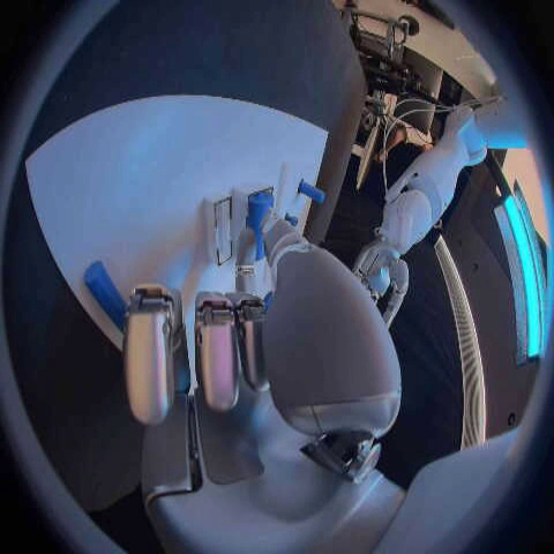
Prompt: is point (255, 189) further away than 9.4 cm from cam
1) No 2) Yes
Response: 2

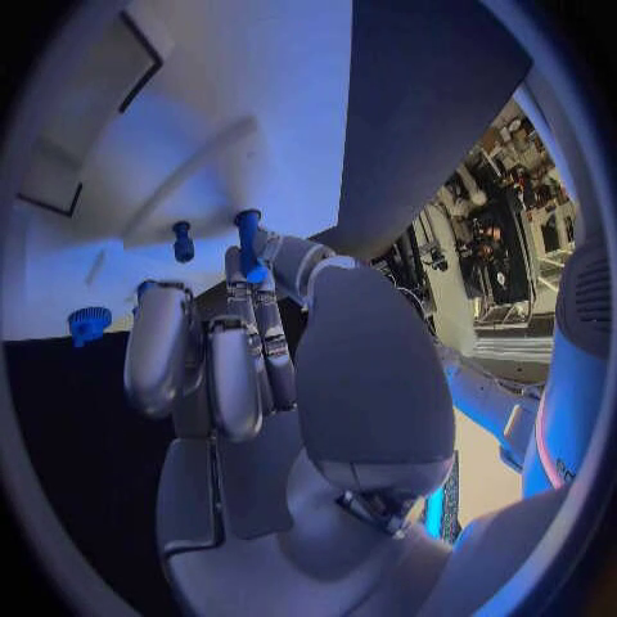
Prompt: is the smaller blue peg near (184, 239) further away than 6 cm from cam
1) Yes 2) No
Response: 1

